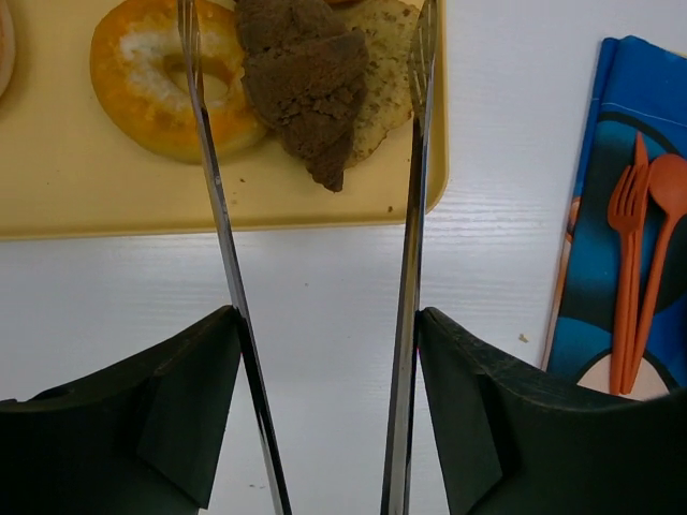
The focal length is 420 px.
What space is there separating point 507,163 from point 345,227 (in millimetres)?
119

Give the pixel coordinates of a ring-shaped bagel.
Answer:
(161, 74)

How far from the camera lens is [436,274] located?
0.933 ft

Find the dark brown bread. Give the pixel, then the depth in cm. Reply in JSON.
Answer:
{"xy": [307, 91], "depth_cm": 19.6}

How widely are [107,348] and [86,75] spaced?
16.4 centimetres

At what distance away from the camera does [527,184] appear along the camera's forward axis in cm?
28.7

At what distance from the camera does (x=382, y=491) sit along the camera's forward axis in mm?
287

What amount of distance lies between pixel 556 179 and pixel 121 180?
0.930 feet

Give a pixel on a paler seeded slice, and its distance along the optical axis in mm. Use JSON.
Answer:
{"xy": [381, 74], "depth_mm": 239}

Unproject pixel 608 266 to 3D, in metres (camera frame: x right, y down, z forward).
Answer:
(0.186, 0.002, 0.297)

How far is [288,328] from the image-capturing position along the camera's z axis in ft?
0.90

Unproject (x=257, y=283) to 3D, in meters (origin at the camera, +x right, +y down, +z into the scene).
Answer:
(-0.057, 0.013, 0.269)

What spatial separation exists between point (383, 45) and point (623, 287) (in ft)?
0.76

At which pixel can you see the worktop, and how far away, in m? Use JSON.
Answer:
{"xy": [322, 300], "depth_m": 0.276}

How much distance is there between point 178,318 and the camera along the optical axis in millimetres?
265

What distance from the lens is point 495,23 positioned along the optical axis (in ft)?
0.90

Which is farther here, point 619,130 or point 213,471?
point 619,130

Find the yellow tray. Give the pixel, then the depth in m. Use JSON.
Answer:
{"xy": [108, 182], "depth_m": 0.249}

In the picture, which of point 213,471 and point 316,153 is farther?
point 316,153

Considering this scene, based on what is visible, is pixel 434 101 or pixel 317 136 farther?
pixel 434 101

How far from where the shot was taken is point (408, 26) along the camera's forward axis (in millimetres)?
234

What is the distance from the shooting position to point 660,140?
0.962ft
